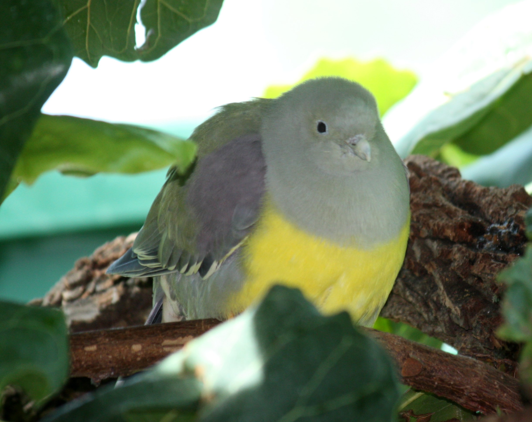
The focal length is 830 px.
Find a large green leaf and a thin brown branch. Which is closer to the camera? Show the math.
Large green leaf: at (259, 374), depth ≈ 32.9 cm
Thin brown branch: at (405, 354), depth ≈ 44.5 cm
Depths: 32.9 < 44.5
Closer to the camera: large green leaf
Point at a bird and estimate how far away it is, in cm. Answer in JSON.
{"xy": [279, 209], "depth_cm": 49.0}
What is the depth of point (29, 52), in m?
0.361
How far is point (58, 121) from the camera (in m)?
0.365
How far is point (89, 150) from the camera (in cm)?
36.7
